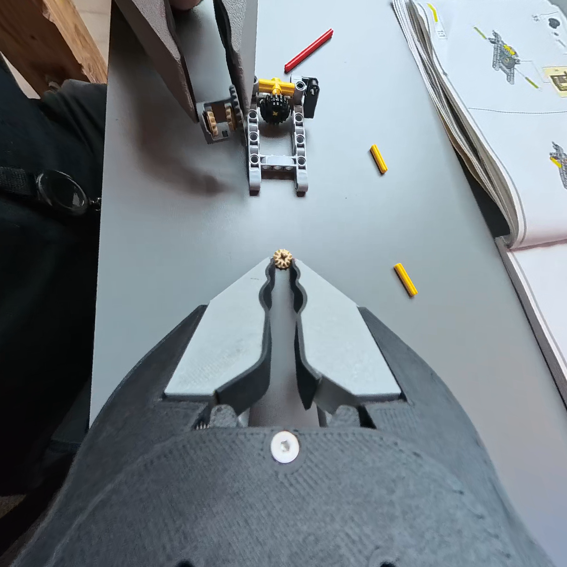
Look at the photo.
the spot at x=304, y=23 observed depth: 206 millimeters
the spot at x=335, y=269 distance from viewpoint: 159 millimeters
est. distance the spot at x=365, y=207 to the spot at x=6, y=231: 221 millimeters
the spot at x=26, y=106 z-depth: 174 millimeters
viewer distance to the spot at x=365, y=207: 173 millimeters
